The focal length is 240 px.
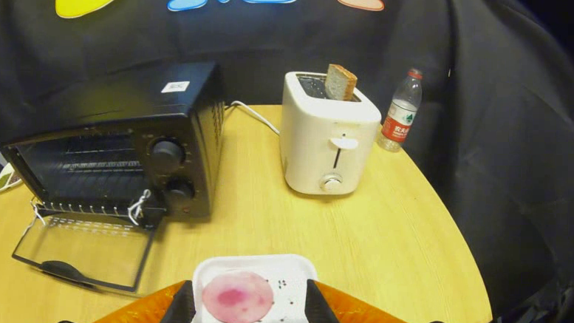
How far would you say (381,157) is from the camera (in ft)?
1.789

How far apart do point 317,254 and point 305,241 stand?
0.028 m

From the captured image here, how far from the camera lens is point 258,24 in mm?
556

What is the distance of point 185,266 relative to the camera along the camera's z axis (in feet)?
0.807

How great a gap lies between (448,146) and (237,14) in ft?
2.741

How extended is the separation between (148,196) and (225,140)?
0.280m

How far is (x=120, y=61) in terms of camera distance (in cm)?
51.1

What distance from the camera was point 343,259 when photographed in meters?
0.284

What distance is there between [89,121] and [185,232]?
21.3 cm

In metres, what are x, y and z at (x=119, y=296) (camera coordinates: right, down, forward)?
(-0.195, 0.179, 0.183)

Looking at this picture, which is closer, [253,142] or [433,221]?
[433,221]

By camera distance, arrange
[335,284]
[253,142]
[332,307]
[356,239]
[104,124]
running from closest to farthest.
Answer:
[332,307] → [104,124] → [335,284] → [356,239] → [253,142]

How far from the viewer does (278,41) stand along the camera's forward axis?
0.604 meters

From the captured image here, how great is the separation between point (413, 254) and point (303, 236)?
0.587 feet

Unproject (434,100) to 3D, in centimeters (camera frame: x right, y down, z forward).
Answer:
(57.8, -28.8, 76.0)

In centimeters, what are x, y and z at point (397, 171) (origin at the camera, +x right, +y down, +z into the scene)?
(25.6, 1.8, 50.5)

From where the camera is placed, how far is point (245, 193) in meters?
0.381

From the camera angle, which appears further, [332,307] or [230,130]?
[230,130]

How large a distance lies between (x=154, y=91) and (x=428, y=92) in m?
0.877

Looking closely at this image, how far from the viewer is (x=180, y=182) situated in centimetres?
25.5

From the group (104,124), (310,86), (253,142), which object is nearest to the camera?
(104,124)

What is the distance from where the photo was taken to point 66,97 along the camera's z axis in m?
0.261

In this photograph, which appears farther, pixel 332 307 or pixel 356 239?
pixel 356 239
